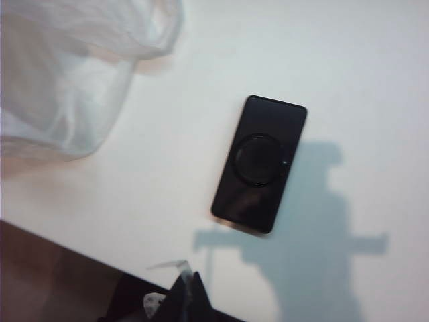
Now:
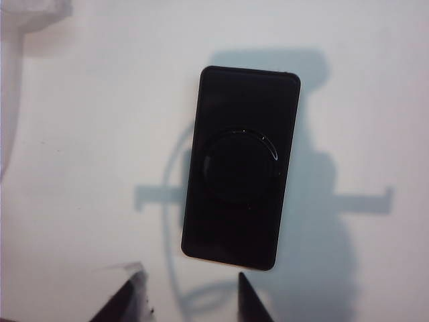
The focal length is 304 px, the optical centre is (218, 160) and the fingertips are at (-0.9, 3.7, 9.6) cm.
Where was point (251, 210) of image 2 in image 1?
[262, 188]
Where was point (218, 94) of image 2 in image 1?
[254, 112]
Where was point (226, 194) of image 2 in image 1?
[248, 174]
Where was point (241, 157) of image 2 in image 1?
[262, 152]
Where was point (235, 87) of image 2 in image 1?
[266, 109]
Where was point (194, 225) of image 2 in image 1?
[222, 194]
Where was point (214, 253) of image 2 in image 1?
[231, 215]
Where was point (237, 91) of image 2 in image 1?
[267, 112]
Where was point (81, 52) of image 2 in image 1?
[173, 76]
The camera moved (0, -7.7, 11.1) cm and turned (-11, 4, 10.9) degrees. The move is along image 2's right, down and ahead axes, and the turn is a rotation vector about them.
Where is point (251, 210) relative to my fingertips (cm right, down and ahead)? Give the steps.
Same point in image 1: (262, 188)
Lens distortion: small
Corrected for the turn = (262, 188) rotated by (11, -4, -10.9) degrees = (240, 123)
Disparity in y = 123 − 210 = -87 px
Pixels from centre = 123 − 160 = -37 px
Depth = (focal length × move down − pixels from centre × move ahead) ÷ disparity = (304 × (-7.7) − (-37) × 11.1) ÷ (-87) = (-2340.8 − (-410.7)) ÷ (-87) = -1930.1 ÷ (-87) = 22.2 cm
Right of the camera = (x − centre x) × depth ÷ focal length = (251 − 218) × 22.2 ÷ 304 = 2.4 cm
Down from the camera = (y − centre y) × depth ÷ focal length = (210 − 160) × 22.2 ÷ 304 = 3.7 cm
From the fingertips = (right, down, depth) − fingertips = (2.4, 3.7, 22.2) − (-0.9, 3.7, 9.6) = (3.3, 0.0, 12.6) cm
Between the fingers? no
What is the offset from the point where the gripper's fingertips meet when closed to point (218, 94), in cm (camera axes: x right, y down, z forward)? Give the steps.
Same point in image 1: (254, 112)
Lens distortion: small
Corrected for the turn = (254, 112) rotated by (11, -4, -10.9) degrees = (218, 46)
Disparity in y = 46 − 94 = -48 px
Pixels from centre = 46 − 160 = -114 px
Depth = (focal length × move down − pixels from centre × move ahead) ÷ disparity = (304 × (-7.7) − (-114) × 11.1) ÷ (-48) = (-2340.8 − (-1265.4)) ÷ (-48) = -1075.4 ÷ (-48) = 22.4 cm
Right of the camera = (x − centre x) × depth ÷ focal length = (218 − 218) × 22.4 ÷ 304 = 0.0 cm
Down from the camera = (y − centre y) × depth ÷ focal length = (94 − 160) × 22.4 ÷ 304 = -4.9 cm
From the fingertips = (right, down, depth) − fingertips = (0.0, -4.9, 22.4) − (-0.9, 3.7, 9.6) = (0.9, -8.6, 12.8) cm
Between the fingers? no
